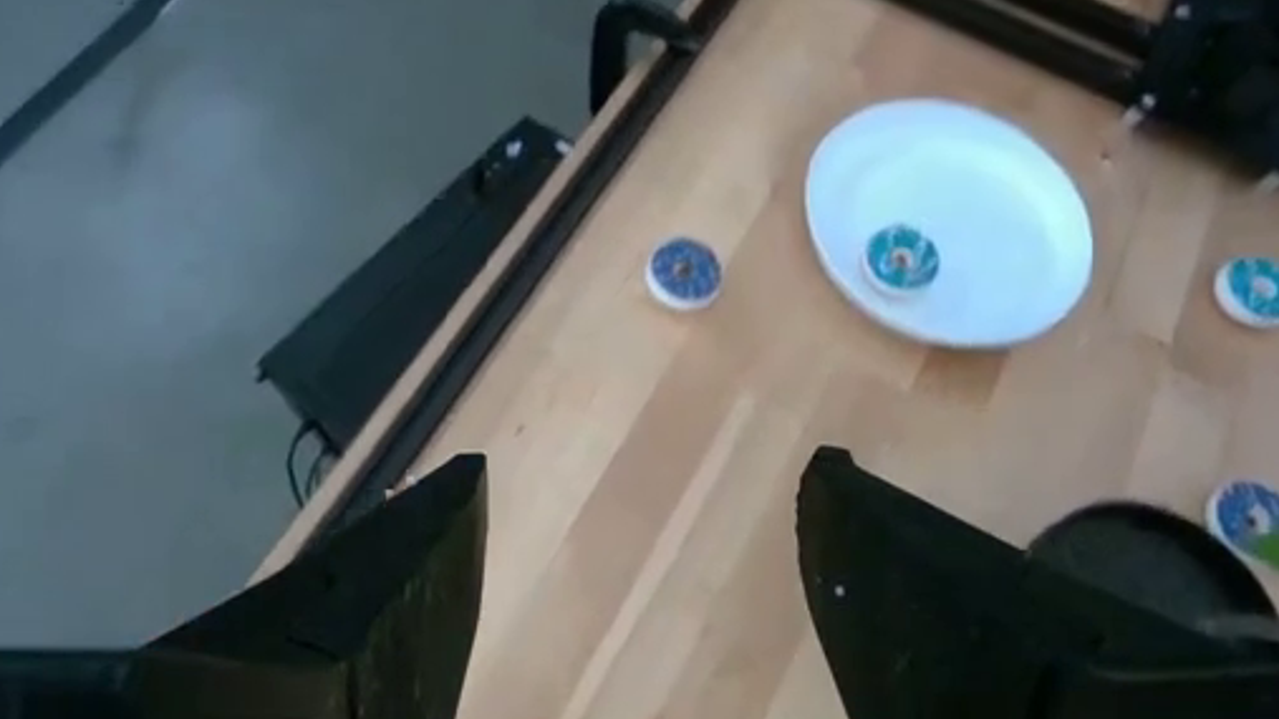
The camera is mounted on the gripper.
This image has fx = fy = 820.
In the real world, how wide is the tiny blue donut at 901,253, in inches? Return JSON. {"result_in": 1.8}
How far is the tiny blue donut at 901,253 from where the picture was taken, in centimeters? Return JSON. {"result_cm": 53.9}
